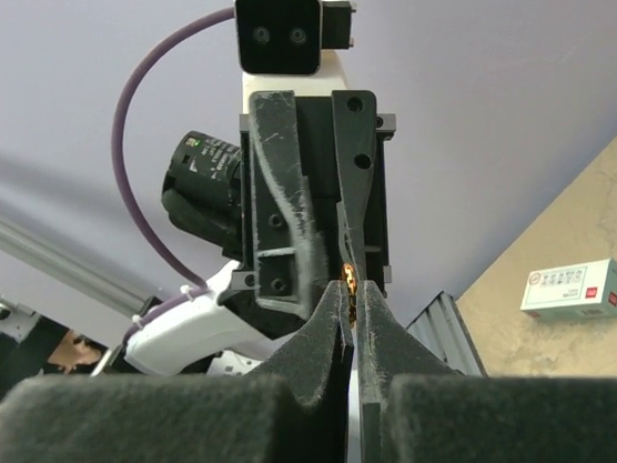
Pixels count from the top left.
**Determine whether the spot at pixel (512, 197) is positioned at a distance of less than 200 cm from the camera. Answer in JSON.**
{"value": true}

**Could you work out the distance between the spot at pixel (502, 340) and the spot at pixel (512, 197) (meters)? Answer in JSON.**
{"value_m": 0.223}

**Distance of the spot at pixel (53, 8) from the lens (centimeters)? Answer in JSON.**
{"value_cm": 62.6}

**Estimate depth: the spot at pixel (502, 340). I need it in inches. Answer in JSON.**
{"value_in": 23.8}

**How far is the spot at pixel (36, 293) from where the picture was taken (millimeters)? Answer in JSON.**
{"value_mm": 930}

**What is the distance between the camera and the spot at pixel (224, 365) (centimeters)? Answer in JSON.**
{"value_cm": 54.1}

